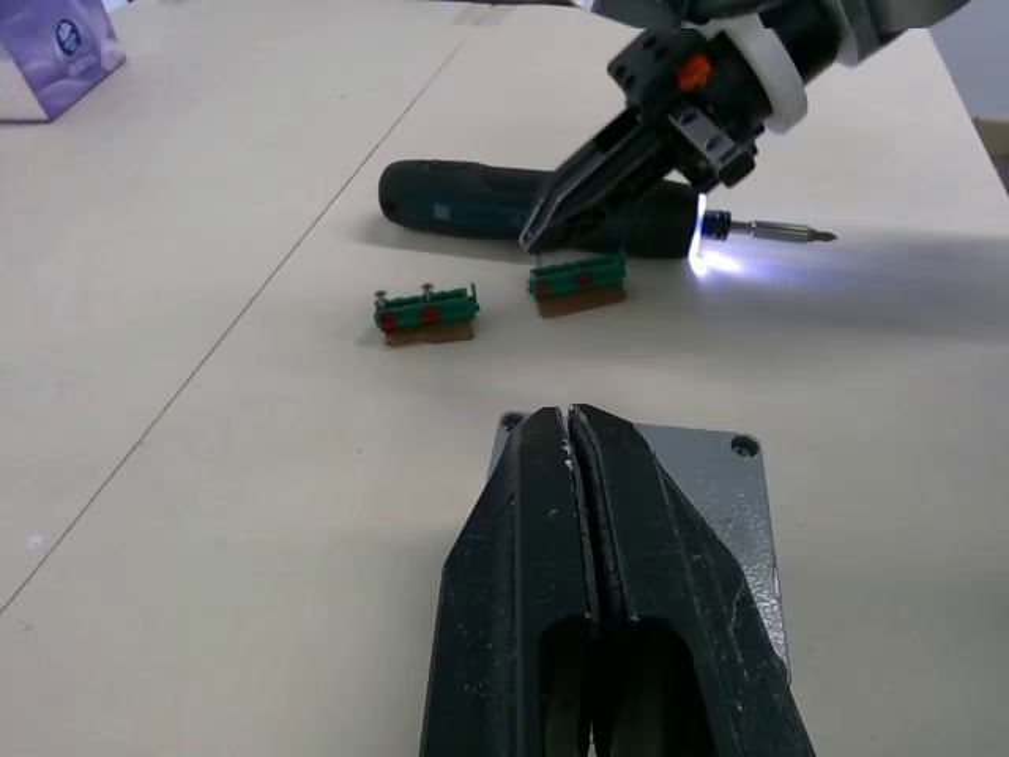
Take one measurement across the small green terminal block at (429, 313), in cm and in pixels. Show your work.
Real span ≈ 4.9 cm
Edges: (374, 316), (478, 311)
Apparent span = √((478 − 374)² + (316 − 311)²) = 104 px
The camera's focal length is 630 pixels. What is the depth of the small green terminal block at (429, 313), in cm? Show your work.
Distance from the camera = focal length × real span / apparent span = 630 × 4.9 / 104 = 29.7 cm
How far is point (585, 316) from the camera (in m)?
0.31
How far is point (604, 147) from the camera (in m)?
0.28
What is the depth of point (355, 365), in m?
0.29
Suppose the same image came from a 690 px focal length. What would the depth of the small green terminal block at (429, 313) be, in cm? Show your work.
Distance from the camera = focal length × real span / apparent span = 690 × 4.9 / 104 = 32.5 cm
